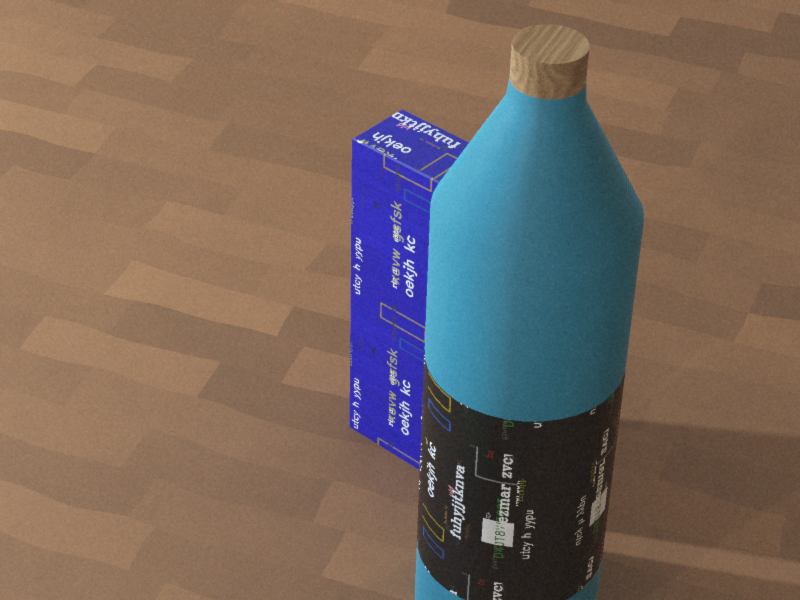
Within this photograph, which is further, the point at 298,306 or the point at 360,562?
the point at 298,306

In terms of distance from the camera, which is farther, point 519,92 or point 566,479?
point 566,479

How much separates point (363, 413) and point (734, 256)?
0.911ft

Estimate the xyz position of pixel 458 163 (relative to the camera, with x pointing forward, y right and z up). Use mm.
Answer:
(780, 24, 55)

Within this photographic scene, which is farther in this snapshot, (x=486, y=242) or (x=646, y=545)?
(x=646, y=545)

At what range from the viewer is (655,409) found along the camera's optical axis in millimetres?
1047

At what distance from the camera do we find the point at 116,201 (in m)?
1.19

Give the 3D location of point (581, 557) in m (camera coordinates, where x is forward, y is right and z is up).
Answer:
(0.870, 0.082, -0.117)

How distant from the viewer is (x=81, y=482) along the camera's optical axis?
3.253 ft

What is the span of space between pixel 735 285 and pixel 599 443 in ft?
1.09

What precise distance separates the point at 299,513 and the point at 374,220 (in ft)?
0.52

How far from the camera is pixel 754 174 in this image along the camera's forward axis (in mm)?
1228

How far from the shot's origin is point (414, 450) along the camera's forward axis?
99.8 cm

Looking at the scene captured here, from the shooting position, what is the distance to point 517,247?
75.5 centimetres

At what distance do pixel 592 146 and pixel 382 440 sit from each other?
30.3cm

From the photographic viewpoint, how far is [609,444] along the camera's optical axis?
0.84 meters

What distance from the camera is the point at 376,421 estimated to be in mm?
1009
